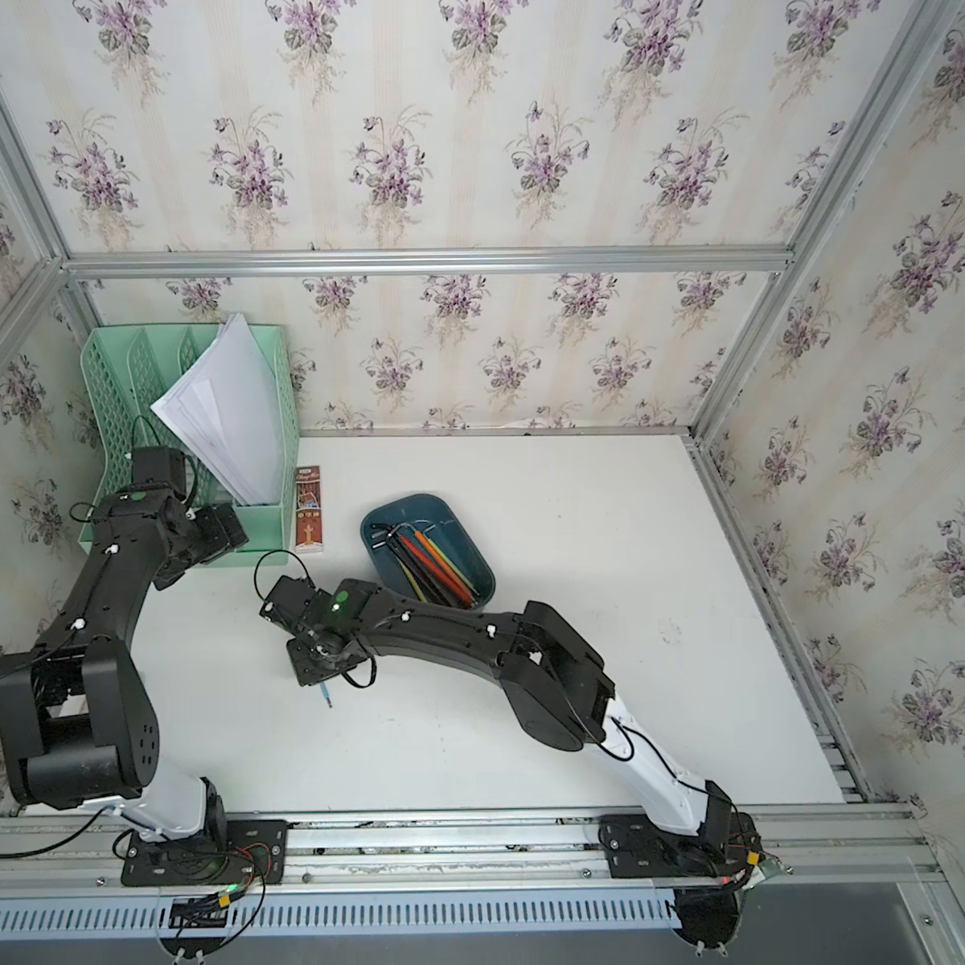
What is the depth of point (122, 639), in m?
0.496
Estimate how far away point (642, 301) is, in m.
1.074
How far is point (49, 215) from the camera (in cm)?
89.8
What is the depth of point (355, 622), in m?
0.647
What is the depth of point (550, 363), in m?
1.165
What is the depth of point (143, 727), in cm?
47.8
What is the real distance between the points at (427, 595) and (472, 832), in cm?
34.6
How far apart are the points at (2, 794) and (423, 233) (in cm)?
104.6
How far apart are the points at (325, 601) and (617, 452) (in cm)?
78.5
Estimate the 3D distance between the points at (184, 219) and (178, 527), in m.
0.553
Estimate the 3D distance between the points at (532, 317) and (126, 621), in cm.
86.5
